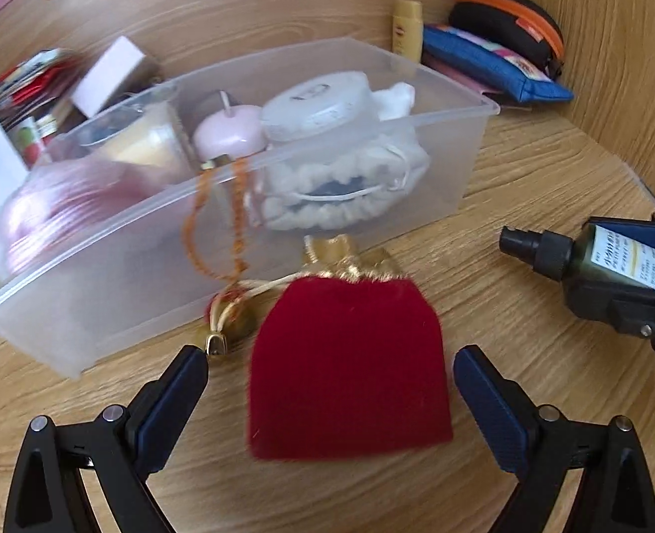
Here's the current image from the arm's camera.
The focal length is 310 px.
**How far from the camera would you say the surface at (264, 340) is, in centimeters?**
About 10.7 cm from the camera.

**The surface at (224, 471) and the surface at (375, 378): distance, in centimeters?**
It comes to 7.4 cm.

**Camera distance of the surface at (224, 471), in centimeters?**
Its depth is about 10.0 cm.

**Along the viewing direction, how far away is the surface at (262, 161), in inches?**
That's 3.6 in.

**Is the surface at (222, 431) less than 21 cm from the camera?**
yes

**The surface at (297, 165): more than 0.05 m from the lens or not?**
yes

